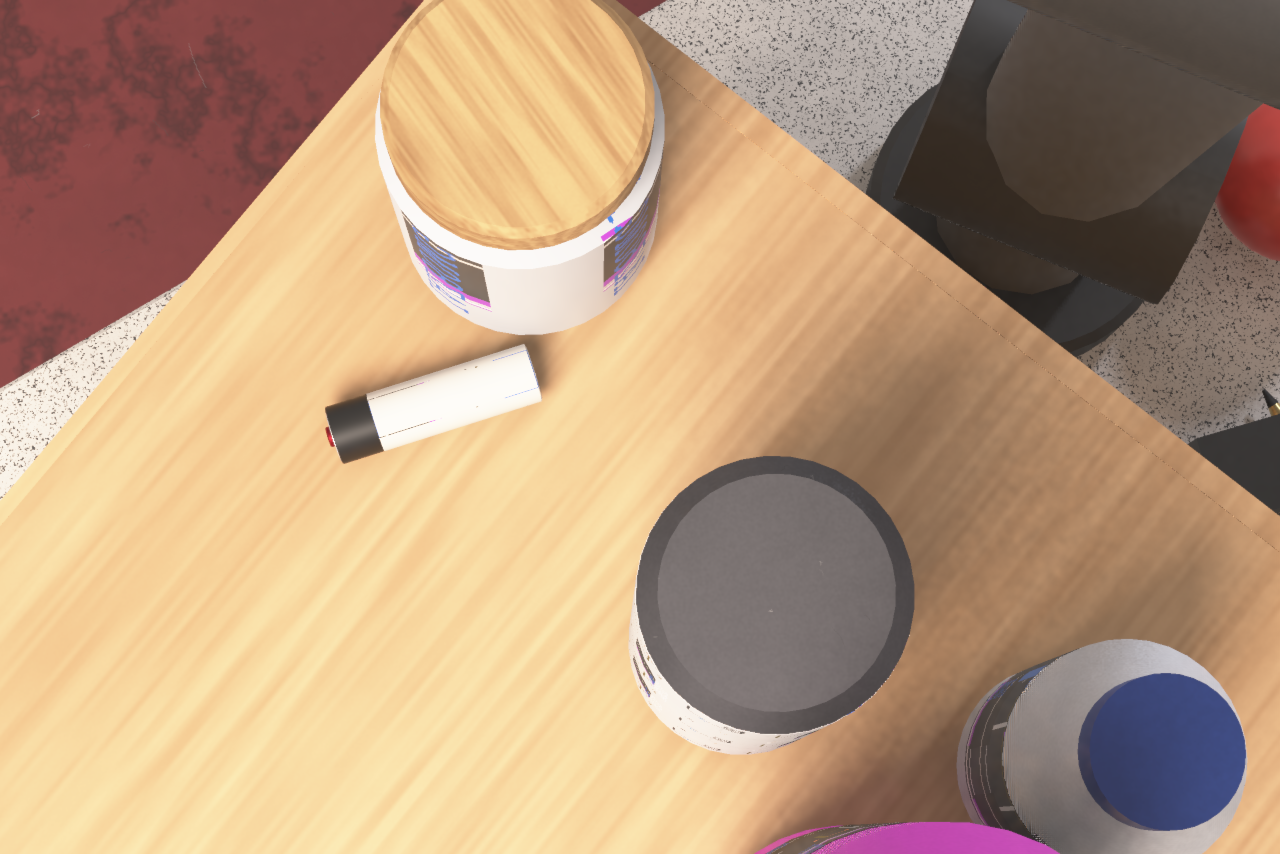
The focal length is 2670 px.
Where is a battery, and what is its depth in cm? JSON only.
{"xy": [432, 404], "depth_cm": 62.8}
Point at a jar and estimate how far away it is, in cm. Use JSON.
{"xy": [522, 157], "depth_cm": 54.8}
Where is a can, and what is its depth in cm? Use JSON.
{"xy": [768, 604], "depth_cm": 50.2}
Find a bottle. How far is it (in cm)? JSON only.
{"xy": [1106, 753], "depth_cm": 51.0}
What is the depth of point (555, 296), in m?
0.598
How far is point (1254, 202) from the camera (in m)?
1.066
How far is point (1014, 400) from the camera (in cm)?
64.5
